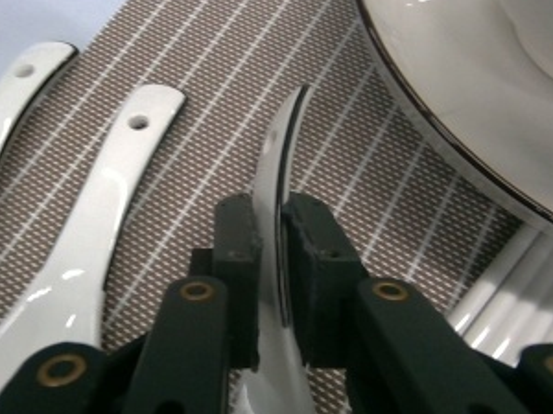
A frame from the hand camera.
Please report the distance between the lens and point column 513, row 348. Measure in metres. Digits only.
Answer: 0.105
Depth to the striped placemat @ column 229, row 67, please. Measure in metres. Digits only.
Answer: 0.134
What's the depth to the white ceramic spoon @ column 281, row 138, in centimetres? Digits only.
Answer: 10.6
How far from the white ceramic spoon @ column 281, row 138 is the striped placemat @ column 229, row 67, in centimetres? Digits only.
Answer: 4.4
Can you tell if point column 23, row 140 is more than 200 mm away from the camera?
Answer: no
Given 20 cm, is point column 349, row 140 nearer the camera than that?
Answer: yes
